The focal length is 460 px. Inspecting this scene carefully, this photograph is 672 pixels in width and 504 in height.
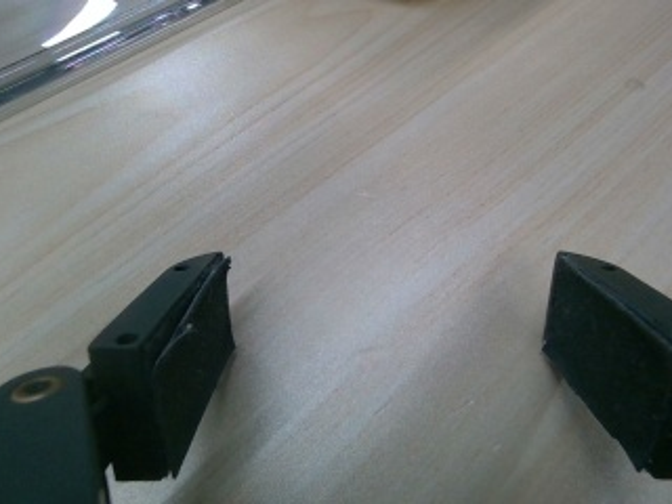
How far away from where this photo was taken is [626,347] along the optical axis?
66 mm

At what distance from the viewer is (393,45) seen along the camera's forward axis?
0.518 ft

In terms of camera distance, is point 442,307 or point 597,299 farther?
point 442,307

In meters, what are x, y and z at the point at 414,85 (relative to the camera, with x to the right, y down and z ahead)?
(0.026, -0.054, 0.148)

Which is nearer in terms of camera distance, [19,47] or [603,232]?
[603,232]

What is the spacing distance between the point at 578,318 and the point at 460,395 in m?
0.034

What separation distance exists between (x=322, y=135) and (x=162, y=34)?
2.88 inches

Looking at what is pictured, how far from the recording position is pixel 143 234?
0.121 m

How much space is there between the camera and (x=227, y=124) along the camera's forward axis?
0.140 m

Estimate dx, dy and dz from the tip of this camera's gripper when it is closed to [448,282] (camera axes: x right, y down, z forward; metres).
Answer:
(0.016, 0.000, 0.001)

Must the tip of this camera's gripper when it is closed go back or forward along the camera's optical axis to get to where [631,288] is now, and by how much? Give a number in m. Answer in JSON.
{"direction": "back", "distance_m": 0.042}

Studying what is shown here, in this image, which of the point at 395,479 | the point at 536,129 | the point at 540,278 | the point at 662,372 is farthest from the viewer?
the point at 536,129

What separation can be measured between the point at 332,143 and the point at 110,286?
2.84 inches

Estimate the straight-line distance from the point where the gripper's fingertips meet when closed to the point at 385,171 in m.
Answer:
0.036

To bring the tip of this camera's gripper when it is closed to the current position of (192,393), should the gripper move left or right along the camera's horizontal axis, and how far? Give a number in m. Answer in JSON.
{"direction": "left", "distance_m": 0.035}

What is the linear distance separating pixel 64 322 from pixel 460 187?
10.8cm

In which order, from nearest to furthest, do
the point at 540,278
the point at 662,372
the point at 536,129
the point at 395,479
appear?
the point at 662,372, the point at 395,479, the point at 540,278, the point at 536,129

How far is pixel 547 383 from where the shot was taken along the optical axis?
102mm

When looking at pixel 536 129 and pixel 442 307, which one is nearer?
pixel 442 307

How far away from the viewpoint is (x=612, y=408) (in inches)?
2.76

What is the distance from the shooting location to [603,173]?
13.1 cm

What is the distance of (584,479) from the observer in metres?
0.092

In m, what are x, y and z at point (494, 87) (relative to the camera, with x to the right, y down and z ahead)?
(0.052, -0.054, 0.148)

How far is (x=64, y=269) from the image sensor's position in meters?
0.116

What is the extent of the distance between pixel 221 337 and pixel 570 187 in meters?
0.103

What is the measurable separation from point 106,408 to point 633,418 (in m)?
0.074

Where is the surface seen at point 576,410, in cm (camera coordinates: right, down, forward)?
(5.3, 3.5, 9.9)
